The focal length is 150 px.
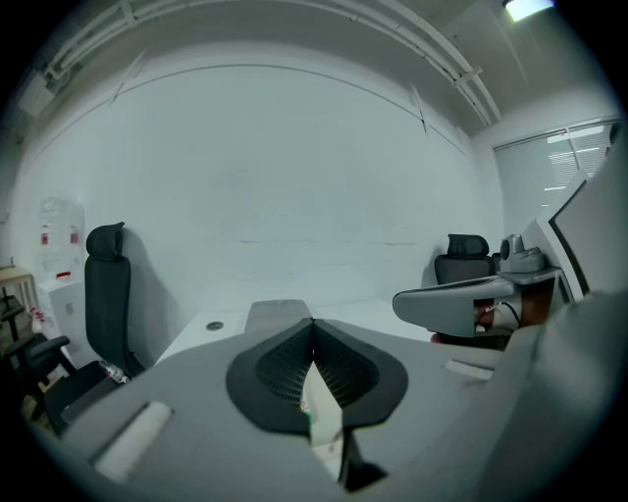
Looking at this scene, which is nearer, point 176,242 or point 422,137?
point 176,242

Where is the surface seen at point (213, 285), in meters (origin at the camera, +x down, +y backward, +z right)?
(0.159, -0.553, -0.433)

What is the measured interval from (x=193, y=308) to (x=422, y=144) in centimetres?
180.0

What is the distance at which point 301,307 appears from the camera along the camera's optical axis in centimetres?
49.4

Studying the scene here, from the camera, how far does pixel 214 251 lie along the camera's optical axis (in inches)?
21.61

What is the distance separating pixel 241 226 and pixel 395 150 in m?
1.015

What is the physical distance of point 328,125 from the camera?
2.133 feet

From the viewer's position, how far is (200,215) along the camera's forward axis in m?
0.523

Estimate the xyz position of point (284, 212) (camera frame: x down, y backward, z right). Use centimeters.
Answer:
(-15.9, -62.1, -13.1)

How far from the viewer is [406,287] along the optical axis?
2.781ft

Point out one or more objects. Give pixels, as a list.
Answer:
- bandage box (323, 417)

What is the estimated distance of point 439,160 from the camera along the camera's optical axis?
36.75 inches

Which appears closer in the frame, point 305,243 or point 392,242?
point 305,243

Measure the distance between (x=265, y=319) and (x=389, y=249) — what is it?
716 mm

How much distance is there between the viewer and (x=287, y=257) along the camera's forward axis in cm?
63.6

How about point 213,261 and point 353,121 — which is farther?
point 353,121

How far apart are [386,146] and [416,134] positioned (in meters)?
0.447

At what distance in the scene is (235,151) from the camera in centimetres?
54.3
